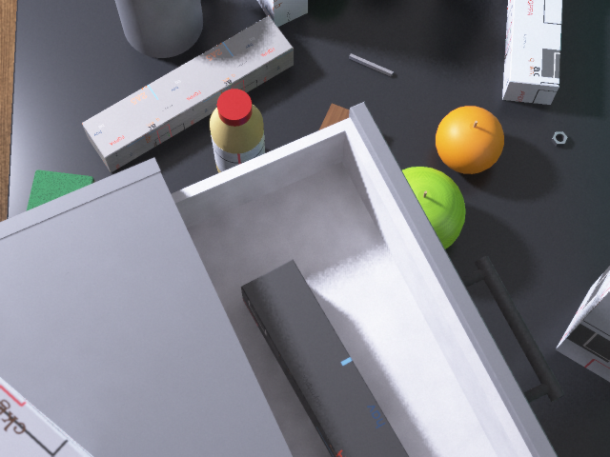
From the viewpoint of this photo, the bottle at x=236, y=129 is 965 millimeters away.
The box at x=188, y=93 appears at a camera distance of 1056 millimeters.
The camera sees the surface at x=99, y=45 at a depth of 1114 millimeters.
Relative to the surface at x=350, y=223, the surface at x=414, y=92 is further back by 251 millimeters.
